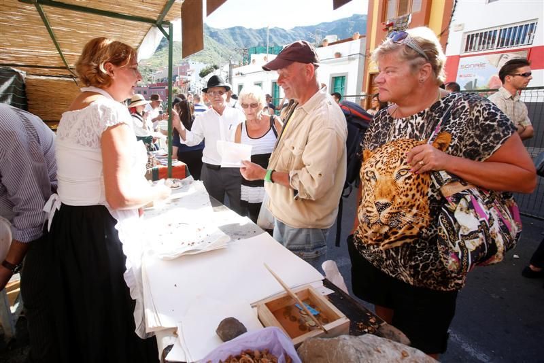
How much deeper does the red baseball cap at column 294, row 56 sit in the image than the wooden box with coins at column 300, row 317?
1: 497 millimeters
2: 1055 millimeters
1
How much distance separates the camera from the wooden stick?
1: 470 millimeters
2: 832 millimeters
2
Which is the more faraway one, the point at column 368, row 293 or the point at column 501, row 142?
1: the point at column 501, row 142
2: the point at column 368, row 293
2
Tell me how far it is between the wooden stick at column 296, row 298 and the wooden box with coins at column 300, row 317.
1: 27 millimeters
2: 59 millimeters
2
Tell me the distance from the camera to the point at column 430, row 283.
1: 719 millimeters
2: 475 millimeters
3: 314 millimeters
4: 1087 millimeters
4
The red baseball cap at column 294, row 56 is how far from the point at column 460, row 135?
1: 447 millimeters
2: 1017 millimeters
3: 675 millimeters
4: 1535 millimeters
3
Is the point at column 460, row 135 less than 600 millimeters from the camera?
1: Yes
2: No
2
